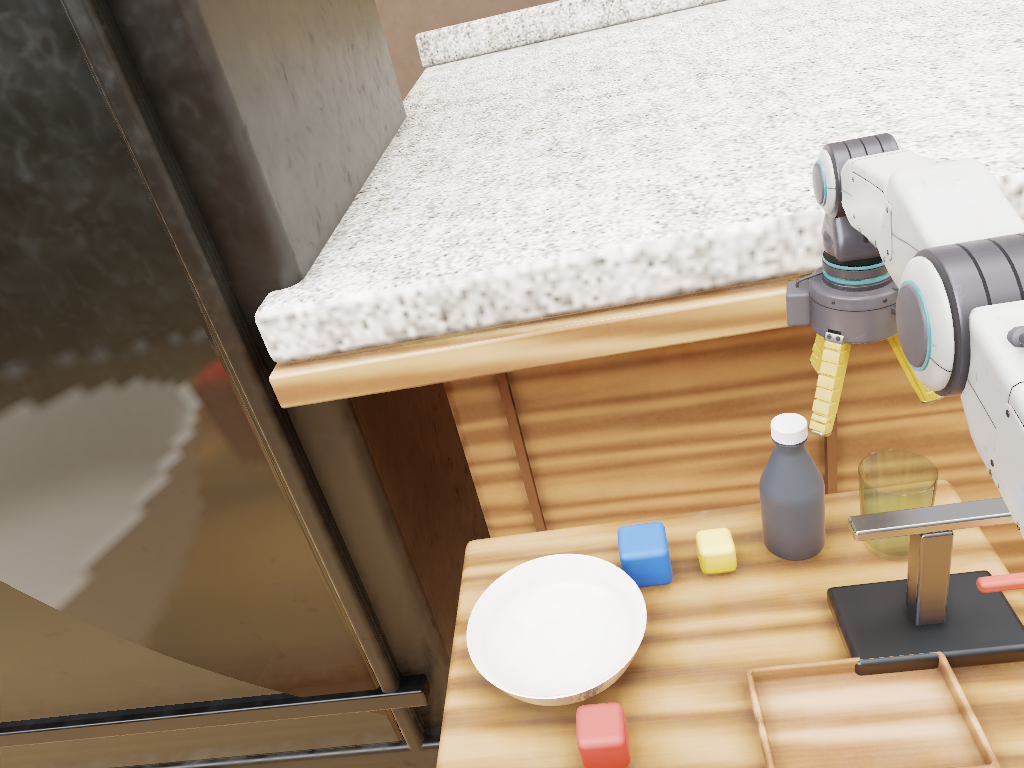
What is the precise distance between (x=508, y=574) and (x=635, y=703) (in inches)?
7.82

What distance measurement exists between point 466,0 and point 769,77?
3.608 m

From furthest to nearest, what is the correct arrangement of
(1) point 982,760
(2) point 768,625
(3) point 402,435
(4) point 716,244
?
(3) point 402,435
(4) point 716,244
(2) point 768,625
(1) point 982,760

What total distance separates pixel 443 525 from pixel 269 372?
0.558m

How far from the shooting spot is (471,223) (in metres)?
1.077

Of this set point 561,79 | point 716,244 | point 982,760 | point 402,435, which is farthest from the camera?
point 561,79

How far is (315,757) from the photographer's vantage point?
149.7 centimetres

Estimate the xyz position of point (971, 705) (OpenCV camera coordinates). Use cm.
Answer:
(41.0, 28.7, 71.0)

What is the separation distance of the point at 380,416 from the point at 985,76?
101.7cm

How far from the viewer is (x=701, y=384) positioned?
4.036 ft

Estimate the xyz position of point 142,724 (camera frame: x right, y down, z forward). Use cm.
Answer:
(-67.6, 62.3, 145.5)

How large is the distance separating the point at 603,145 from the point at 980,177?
2.611ft

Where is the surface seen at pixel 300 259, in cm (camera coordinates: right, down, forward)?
(-27.5, -16.2, 103.5)

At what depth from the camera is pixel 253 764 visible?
1.517 m

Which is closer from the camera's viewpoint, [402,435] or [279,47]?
[279,47]

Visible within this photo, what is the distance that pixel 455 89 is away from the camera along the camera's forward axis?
1.900 m

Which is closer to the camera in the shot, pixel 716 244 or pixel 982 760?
pixel 982 760

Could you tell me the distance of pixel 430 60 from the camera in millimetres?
2245

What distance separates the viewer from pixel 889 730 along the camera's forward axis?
0.701m

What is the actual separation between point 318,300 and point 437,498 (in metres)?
0.636

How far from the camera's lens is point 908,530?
2.304 ft

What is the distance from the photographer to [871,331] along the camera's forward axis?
73.7 cm

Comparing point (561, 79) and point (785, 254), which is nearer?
point (785, 254)
